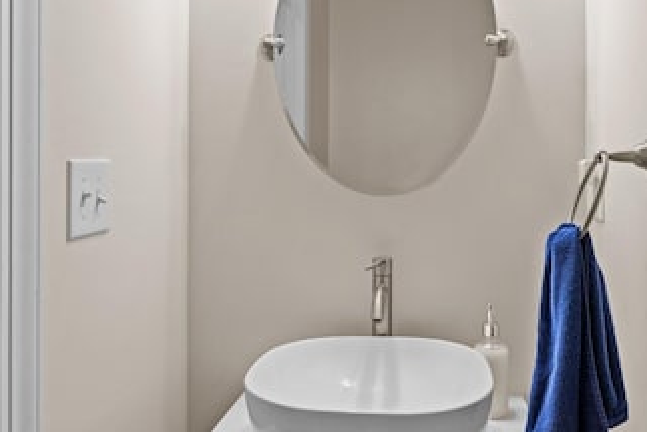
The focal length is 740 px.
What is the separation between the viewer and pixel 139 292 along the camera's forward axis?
1370 millimetres

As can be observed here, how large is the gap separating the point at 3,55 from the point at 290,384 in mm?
809

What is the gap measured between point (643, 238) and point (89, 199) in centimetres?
82

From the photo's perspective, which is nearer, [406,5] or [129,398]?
[129,398]

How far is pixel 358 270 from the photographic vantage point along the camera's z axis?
1.61m

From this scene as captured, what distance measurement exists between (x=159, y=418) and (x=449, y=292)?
0.64m

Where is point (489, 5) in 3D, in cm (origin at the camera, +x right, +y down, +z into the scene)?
(36, -46, 154)

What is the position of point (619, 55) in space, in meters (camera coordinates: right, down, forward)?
(0.50, -0.27, 1.19)

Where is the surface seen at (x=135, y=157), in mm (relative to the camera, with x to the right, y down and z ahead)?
(-332, -106, 1328)

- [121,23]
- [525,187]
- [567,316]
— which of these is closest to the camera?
[567,316]

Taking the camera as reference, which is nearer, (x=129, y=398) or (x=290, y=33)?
(x=129, y=398)

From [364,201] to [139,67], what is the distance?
552 mm

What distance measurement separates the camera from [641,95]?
3.44 feet

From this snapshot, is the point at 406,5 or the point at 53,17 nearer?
the point at 53,17

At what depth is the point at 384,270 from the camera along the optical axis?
156 centimetres

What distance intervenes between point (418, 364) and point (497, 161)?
457 millimetres

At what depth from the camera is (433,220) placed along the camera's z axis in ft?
5.21

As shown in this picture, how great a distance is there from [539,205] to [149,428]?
90 cm

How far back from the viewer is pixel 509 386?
5.13 ft

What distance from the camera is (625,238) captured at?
117 centimetres

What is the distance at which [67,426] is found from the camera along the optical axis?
3.61 ft

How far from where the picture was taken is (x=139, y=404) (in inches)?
54.6

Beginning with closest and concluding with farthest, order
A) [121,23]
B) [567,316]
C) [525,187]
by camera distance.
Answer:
1. [567,316]
2. [121,23]
3. [525,187]
